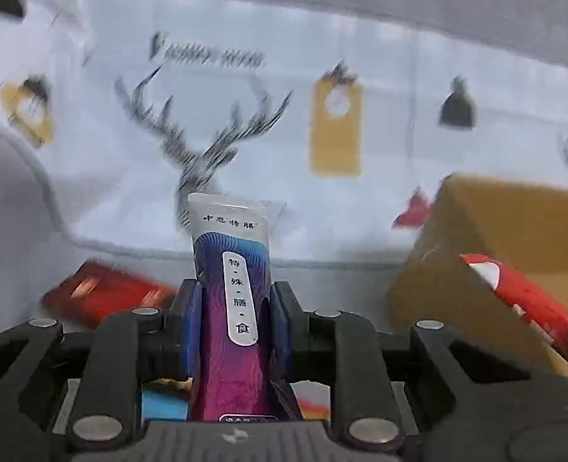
- For the log: distance between point <14, 169> and point <357, 89> (centimeters)?
- 39.3 centimeters.
- From where this photo was taken, how far away is point <194, 443> (centimeters)?
- 6.1 centimeters.
- What depth does the camera see point <448, 356> at (centimeters)?
- 8.6 centimeters.
